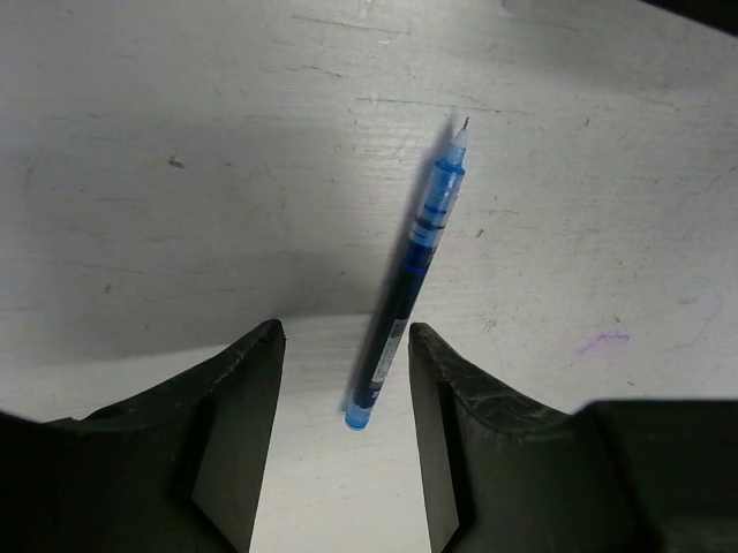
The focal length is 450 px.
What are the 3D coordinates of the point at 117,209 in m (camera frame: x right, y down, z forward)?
(-0.063, -0.019, 0.116)

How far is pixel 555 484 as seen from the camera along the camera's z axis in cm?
4.5

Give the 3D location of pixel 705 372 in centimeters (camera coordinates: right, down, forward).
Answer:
(19.2, 5.1, 24.9)

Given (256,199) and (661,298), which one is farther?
(661,298)

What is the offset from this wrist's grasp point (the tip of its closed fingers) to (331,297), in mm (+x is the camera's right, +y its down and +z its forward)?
(-4, -11, 1)

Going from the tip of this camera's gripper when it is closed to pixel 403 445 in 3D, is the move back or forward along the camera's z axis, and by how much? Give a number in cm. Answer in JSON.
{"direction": "forward", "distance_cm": 6.2}

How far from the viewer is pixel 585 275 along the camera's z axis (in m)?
0.177

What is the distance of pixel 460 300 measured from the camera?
0.167 metres

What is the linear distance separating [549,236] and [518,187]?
2.7cm

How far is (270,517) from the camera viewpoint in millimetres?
219

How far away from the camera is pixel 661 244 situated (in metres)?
0.178

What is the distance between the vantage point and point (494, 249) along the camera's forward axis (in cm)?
15.7

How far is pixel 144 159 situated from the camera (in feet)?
0.364

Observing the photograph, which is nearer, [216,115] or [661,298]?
[216,115]

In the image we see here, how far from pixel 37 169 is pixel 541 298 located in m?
0.168

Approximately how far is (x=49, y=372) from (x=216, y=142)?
0.300ft

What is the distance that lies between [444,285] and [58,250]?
0.386 feet

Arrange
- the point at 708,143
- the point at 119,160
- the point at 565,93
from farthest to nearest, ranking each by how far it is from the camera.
the point at 708,143
the point at 565,93
the point at 119,160

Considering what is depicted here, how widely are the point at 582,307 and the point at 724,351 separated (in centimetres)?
11.9

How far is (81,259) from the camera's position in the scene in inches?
4.77

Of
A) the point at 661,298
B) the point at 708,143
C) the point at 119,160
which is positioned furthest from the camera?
the point at 661,298

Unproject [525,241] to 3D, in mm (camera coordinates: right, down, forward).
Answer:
(58, -14, 158)

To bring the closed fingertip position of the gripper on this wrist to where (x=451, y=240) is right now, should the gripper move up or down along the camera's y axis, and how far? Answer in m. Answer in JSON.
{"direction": "up", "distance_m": 0.030}

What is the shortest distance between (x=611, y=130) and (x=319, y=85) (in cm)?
9.4

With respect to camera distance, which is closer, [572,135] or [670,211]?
[572,135]

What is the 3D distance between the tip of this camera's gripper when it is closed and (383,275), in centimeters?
2.3

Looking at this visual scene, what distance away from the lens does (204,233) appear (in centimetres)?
12.6
